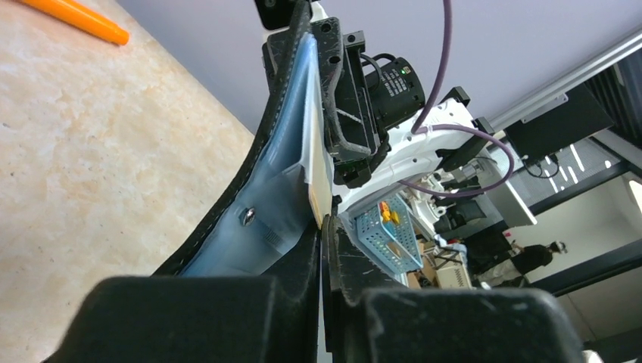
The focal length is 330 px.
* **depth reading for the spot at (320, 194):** 5 inches
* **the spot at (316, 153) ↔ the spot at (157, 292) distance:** 4 inches
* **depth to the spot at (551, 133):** 34 inches
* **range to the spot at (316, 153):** 5 inches
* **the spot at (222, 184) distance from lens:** 22 inches
